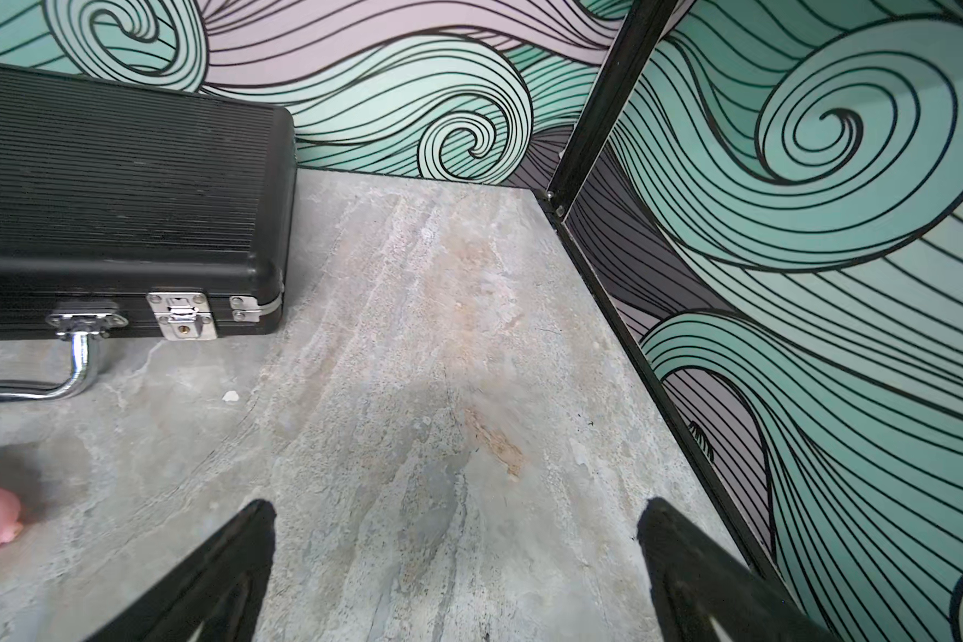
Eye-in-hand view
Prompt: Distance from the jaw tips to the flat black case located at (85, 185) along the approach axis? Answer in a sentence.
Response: The flat black case located at (85, 185) lies ahead of the gripper tips, along the gripper axis, by 16.3cm.

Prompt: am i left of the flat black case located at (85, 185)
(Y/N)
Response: N

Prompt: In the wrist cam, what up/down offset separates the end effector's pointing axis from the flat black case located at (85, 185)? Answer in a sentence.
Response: In tool coordinates, the vertical delta from the gripper's pointing axis to the flat black case located at (85, 185) is 5.2cm up.

